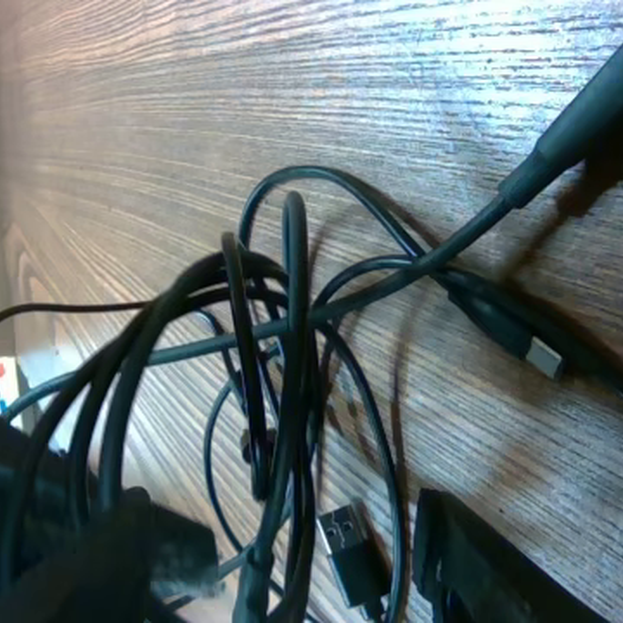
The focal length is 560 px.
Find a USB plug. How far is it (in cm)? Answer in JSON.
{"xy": [357, 561], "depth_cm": 17.5}
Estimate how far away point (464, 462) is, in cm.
14.2
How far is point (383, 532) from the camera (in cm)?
17.3
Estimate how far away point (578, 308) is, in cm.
11.2
